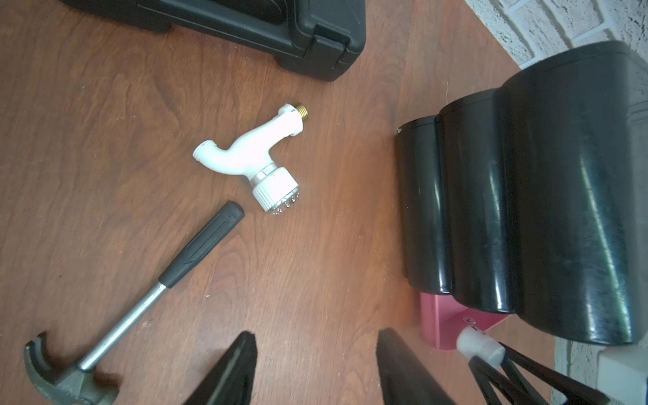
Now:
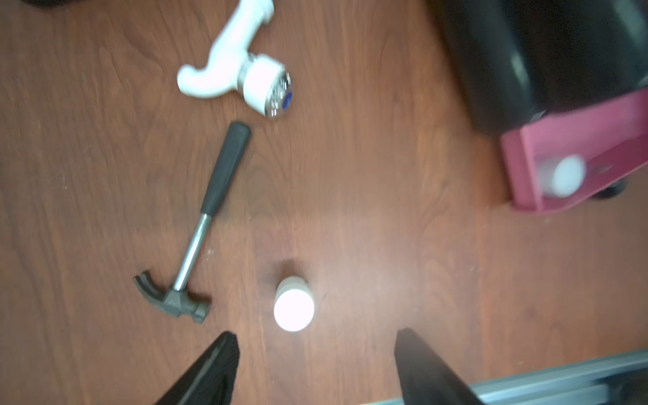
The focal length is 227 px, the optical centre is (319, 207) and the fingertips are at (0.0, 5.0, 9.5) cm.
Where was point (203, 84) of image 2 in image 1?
[219, 161]
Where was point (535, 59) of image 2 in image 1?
[452, 266]
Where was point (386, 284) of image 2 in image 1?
[312, 389]
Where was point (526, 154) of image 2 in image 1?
[435, 308]
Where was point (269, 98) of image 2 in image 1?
[279, 204]
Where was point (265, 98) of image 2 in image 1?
[274, 202]
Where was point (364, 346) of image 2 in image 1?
out of view
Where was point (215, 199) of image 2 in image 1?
[182, 272]
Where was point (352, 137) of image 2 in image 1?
[323, 249]
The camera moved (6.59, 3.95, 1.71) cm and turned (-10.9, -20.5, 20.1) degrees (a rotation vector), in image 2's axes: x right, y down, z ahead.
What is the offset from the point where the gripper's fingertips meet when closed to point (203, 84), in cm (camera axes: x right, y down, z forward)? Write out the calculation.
Same point in image 1: (219, 161)
Lens distortion: small
Without the rotation = (219, 161) rotated by (10.9, 20.5, -20.1) degrees = (286, 143)
Shift in x = 286 - 203 = 83 px
Pixels from centre = 286 - 319 = -33 px
Depth = (focal length * move right - pixels from centre * move ahead) / shift = (227 * 6.59 - (-33) * 1.71) / 83 = (1495.93 - (-56.43)) / 83 = 1552.36 / 83 = 18.7 cm
Right of the camera ≈ -9.5 cm
Down from the camera ≈ -9.5 cm
Offset = (right, down, depth) - fingertips = (-9.5, -9.5, 18.7) - (0.0, 5.0, 9.5) = (-9.5, -14.5, 9.2) cm
Between the fingers? no
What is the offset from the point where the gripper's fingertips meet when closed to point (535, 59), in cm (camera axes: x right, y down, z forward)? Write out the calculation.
Same point in image 1: (452, 266)
Lens distortion: small, but non-square pixels can throw off triangulation
Estimated depth ≈ 15.7 cm
Right of the camera ≈ 15.0 cm
Down from the camera ≈ -9.7 cm
Offset = (right, down, depth) - fingertips = (15.0, -9.7, 15.7) - (0.0, 5.0, 9.5) = (15.0, -14.7, 6.2) cm
Between the fingers? no
